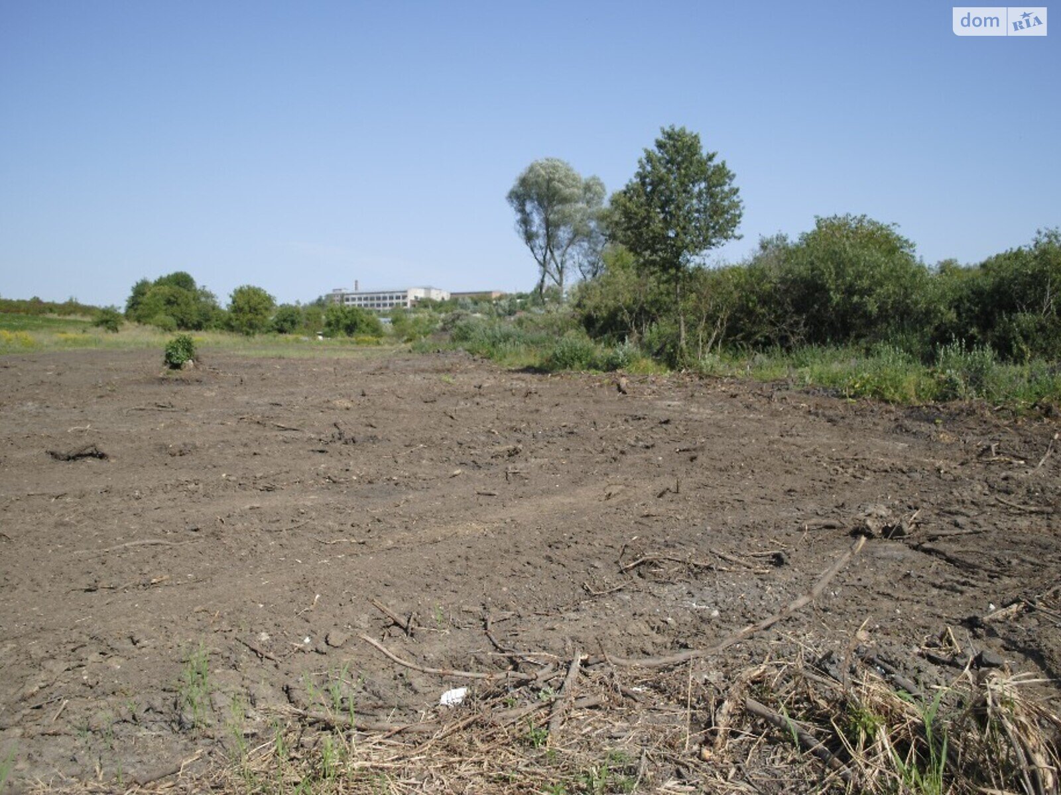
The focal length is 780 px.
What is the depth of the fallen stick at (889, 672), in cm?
325.0
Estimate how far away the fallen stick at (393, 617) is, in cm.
393.9
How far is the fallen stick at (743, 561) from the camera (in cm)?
464.1
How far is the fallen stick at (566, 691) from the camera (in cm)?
320.7
